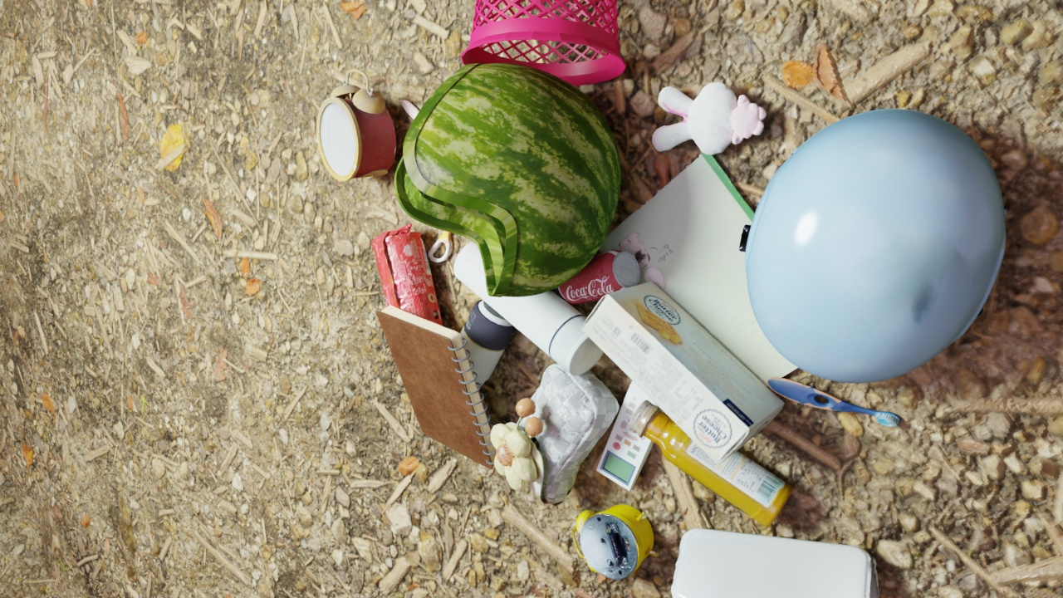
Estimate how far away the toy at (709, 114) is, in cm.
82.3
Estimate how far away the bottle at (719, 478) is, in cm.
85.7
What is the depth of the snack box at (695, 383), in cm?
83.2
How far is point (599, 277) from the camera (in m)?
0.884
